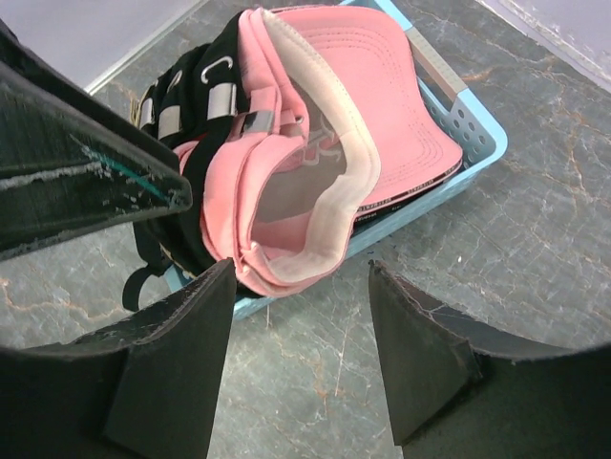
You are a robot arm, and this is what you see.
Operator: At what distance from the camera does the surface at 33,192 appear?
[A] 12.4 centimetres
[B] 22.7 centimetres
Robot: A
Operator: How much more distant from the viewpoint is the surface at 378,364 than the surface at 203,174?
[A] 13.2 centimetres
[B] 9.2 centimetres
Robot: A
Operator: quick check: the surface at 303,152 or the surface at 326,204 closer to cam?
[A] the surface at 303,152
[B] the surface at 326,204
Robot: B
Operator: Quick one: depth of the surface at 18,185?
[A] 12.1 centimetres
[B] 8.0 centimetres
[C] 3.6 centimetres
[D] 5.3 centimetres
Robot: A
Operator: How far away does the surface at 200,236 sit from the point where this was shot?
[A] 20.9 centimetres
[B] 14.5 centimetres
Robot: A
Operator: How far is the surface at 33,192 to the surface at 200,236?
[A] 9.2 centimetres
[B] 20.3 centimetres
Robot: A
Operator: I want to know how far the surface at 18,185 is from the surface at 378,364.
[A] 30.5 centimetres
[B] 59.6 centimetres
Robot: A
